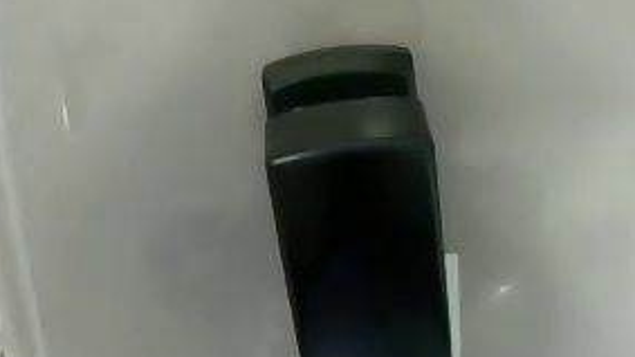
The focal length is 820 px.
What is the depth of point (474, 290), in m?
0.195
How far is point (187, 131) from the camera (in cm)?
18.0
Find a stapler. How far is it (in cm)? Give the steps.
Location: (362, 313)
Opposite edges: (294, 322), (447, 303)
Apparent size = sqrt((447 - 294)**2 + (322 - 303)**2) = 154 px
Physical size ~ 2.7 cm
Distance from the camera = focal length * physical size / apparent size = 820 * 2.7 / 154 = 14.4 cm
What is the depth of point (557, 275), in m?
0.196
